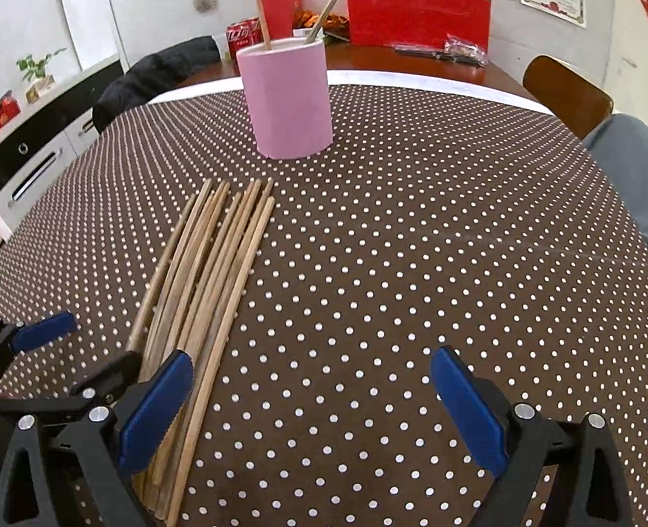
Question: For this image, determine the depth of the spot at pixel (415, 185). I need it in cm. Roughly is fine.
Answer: 23 centimetres

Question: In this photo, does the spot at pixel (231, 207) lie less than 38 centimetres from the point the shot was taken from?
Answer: yep

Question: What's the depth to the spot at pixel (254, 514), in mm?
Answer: 100 millimetres

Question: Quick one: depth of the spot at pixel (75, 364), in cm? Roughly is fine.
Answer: 15 centimetres

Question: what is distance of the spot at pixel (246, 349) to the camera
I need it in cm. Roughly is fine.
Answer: 16 centimetres

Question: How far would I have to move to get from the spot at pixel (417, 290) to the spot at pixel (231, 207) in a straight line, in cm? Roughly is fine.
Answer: 15 centimetres

